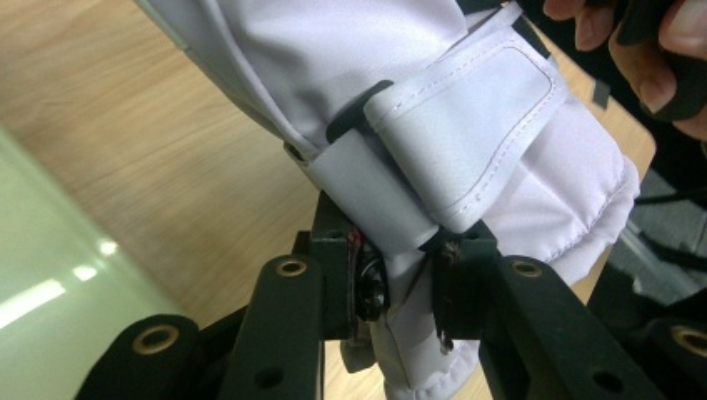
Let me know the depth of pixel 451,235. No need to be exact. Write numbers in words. eighty-one millimetres
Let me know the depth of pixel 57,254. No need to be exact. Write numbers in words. two hundred nineteen millimetres
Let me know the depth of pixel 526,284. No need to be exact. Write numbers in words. sixty-five millimetres
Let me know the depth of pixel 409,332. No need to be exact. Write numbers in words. eighty-seven millimetres
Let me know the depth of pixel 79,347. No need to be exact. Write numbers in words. two hundred four millimetres
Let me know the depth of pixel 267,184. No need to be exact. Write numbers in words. two hundred seventy-nine millimetres
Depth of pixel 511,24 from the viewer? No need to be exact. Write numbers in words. eighty-nine millimetres
